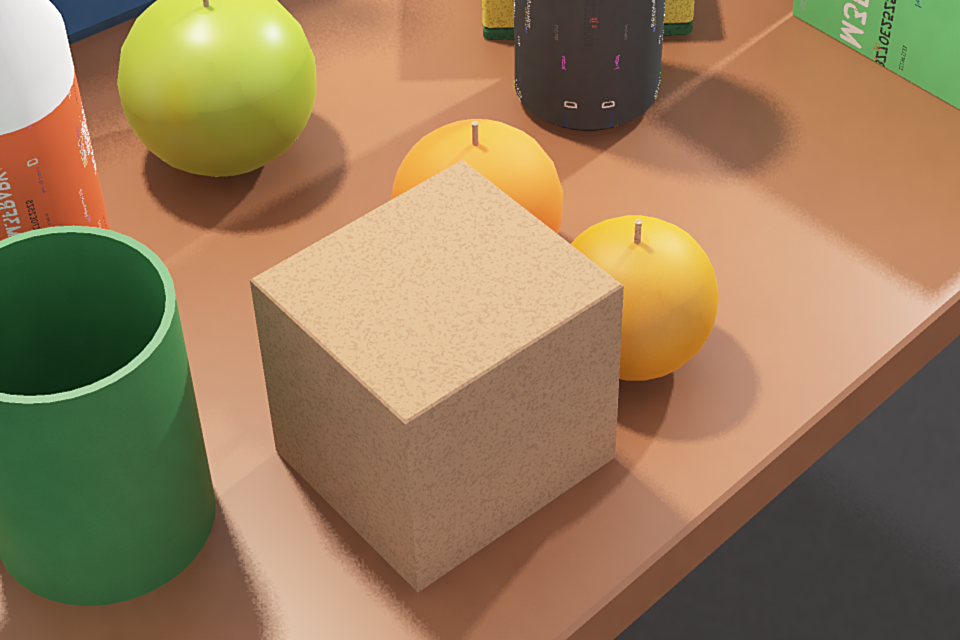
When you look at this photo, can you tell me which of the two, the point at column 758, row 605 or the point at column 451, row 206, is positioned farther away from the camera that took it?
The point at column 758, row 605.
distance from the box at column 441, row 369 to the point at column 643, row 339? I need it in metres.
Roughly 0.106 meters.
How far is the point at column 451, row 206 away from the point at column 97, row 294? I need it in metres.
Roughly 0.124 meters.
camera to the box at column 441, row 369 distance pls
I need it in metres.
Roughly 0.589 meters.
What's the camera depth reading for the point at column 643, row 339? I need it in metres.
Roughly 0.668 meters.
